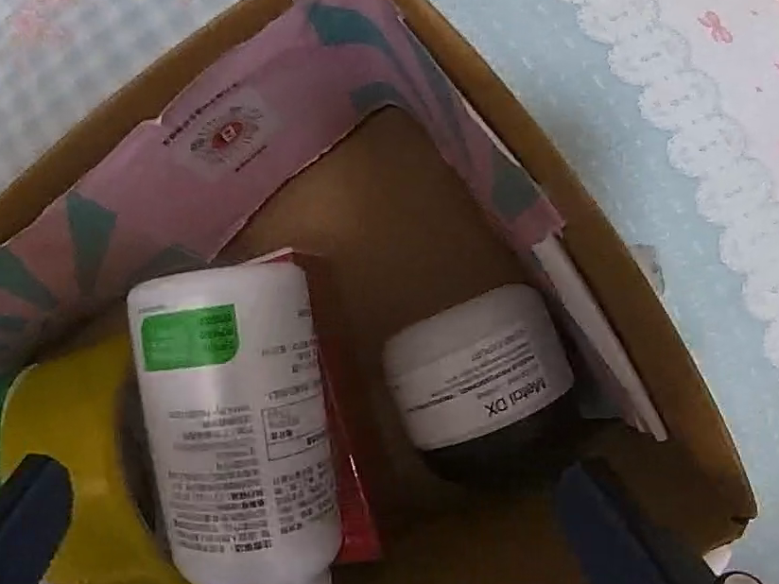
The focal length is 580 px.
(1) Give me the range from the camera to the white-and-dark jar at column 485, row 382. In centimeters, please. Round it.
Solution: around 15 centimeters
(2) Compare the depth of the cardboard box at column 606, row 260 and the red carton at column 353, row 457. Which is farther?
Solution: the red carton
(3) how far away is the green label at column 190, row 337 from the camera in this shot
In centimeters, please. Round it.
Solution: around 14 centimeters
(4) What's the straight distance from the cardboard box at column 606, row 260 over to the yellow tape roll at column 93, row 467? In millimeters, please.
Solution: around 134 millimeters
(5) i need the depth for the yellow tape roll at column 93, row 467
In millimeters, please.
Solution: around 143 millimeters
